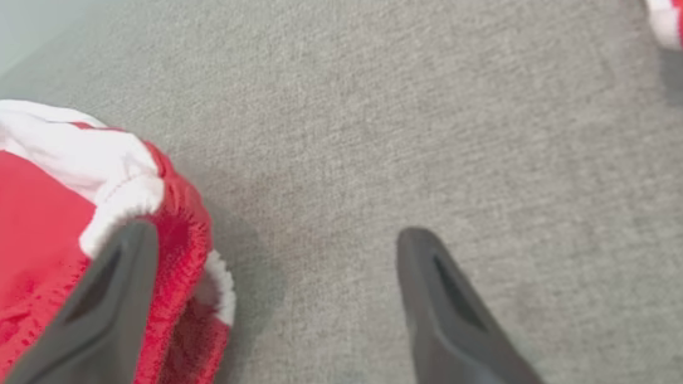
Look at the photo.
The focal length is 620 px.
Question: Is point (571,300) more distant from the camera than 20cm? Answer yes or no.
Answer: no

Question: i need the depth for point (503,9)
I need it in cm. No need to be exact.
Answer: Roughly 18cm.

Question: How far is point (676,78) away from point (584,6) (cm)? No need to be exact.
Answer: Roughly 3cm.

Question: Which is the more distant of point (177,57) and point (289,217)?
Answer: It would be point (177,57).

